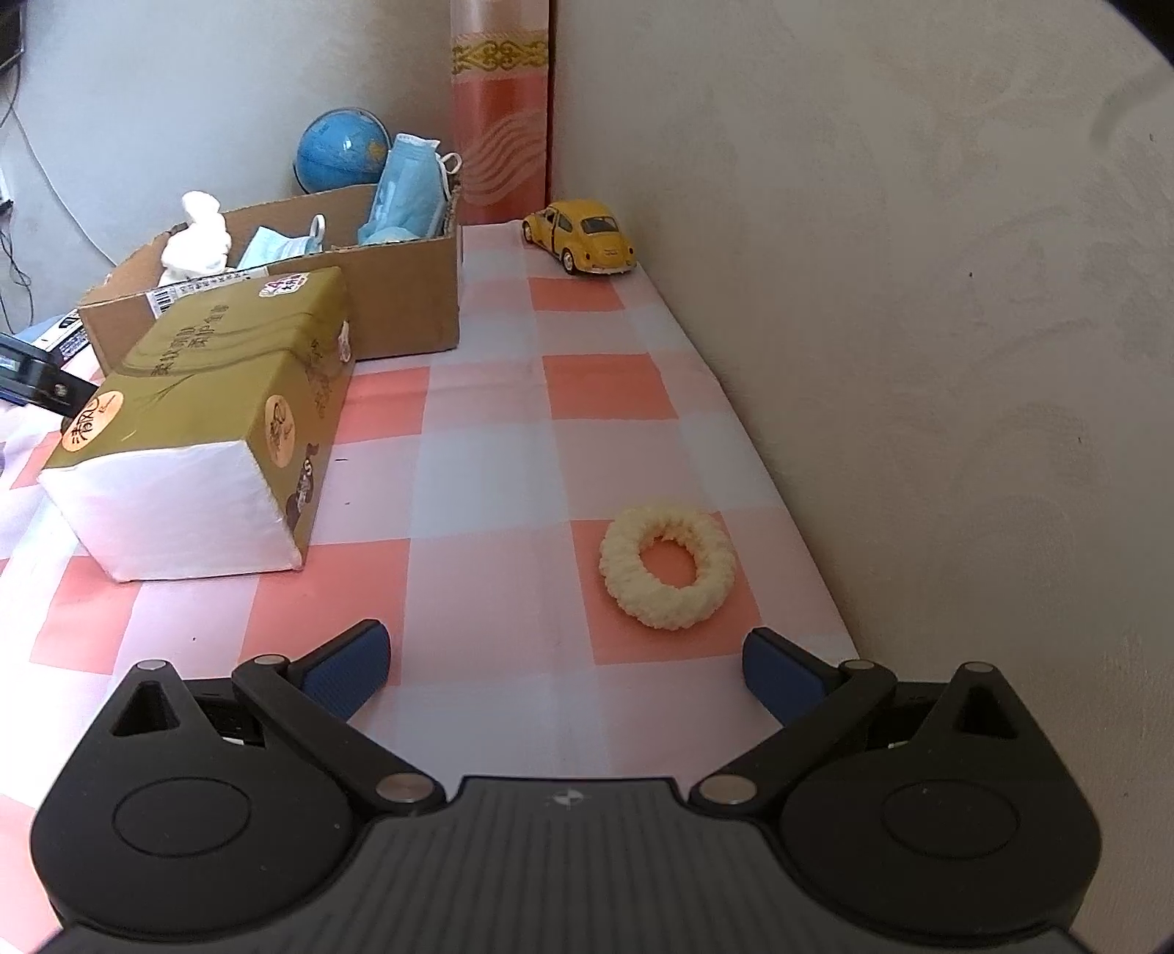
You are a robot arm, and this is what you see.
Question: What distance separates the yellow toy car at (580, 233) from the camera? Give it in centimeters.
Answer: It's 33.6 centimeters away.

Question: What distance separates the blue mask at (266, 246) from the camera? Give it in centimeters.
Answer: It's 26.0 centimeters away.

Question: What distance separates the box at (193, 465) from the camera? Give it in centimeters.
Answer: It's 13.0 centimeters away.

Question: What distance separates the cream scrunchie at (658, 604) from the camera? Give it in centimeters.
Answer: It's 15.3 centimeters away.

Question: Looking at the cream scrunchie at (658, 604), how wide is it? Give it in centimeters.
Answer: The cream scrunchie at (658, 604): about 4.1 centimeters.

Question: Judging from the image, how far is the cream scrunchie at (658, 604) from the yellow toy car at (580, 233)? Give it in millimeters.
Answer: Around 279 millimeters.

